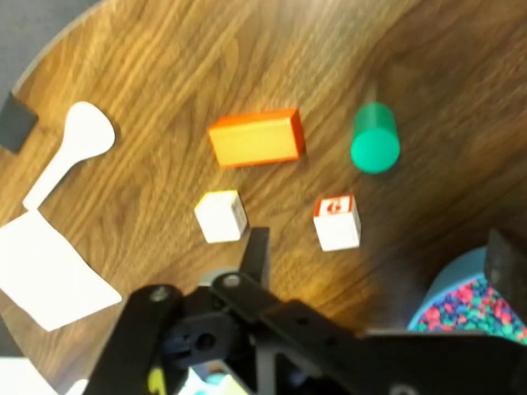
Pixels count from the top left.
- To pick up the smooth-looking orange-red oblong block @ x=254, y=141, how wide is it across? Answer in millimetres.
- Approximately 39 millimetres.
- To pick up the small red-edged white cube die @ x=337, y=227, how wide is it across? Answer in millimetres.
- Approximately 34 millimetres.
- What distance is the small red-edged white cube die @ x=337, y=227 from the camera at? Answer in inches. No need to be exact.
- Approximately 12 inches.
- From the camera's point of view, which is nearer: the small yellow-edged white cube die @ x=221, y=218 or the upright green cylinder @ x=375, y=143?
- The upright green cylinder.
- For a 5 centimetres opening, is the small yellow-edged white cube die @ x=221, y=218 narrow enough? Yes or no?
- Yes.
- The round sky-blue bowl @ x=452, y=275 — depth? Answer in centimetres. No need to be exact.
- Approximately 30 centimetres.
